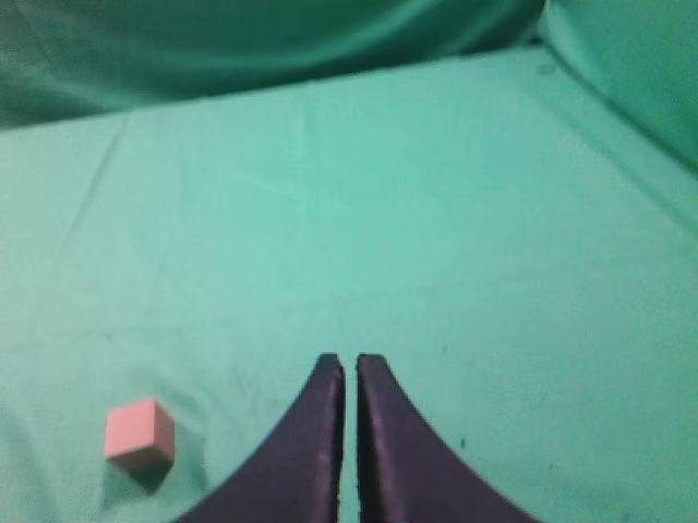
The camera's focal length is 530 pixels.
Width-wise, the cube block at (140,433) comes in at 3.8 cm.
